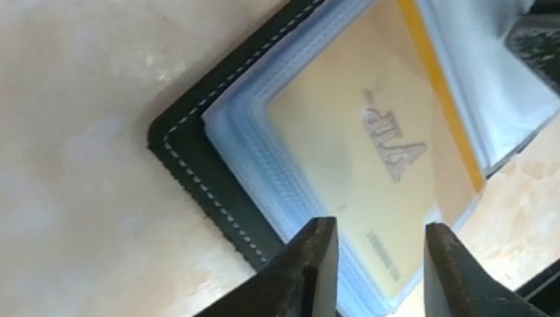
far object point 282,273 vs point 254,15 = point 254,15
estimated 3D distance, point 217,59 to point 282,273 (centimeters) = 6.4
sensor-to-point 217,59 distance (centimeters) = 15.4
measured depth of point 76,212 (centimeters) = 14.7
point 142,231 depth (from camera) (centimeters) = 15.7
point-to-point distance point 254,15–point 356,109 (centimeters) = 3.6
point 356,109 depth estimate (centimeters) = 16.9
